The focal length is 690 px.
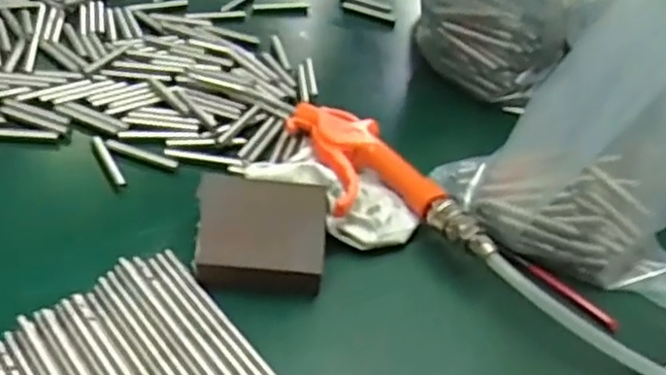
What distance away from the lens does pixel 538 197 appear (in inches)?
16.37

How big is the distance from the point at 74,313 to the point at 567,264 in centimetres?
30.2

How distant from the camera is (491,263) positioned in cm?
41.2

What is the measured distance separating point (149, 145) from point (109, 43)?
5.94 inches

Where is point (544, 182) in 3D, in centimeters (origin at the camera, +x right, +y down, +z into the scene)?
(12.8, -0.3, 41.5)

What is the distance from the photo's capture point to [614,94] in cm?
36.9

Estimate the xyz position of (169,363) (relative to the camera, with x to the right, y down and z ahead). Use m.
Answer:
(-0.087, 0.093, 0.364)

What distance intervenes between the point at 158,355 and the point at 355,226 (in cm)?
14.4

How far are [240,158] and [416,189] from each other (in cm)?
13.3

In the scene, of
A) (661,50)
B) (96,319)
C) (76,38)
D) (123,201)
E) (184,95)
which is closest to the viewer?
(661,50)

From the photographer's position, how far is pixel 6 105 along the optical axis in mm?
526

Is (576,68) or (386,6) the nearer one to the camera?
(576,68)

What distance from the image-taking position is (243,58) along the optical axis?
59.7 cm

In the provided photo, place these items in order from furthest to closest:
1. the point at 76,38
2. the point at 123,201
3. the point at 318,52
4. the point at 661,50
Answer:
the point at 318,52, the point at 76,38, the point at 123,201, the point at 661,50

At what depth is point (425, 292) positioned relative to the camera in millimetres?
438

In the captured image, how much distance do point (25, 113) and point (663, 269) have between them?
1.528 ft

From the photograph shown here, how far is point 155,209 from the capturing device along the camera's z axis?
46.2 cm

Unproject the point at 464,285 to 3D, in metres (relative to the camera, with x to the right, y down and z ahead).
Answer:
(0.083, 0.061, 0.432)

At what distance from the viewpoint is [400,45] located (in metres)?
0.686

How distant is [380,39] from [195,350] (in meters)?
0.420

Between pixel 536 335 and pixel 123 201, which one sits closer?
pixel 536 335

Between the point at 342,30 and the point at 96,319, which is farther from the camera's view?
the point at 342,30

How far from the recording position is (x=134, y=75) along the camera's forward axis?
1.856 feet
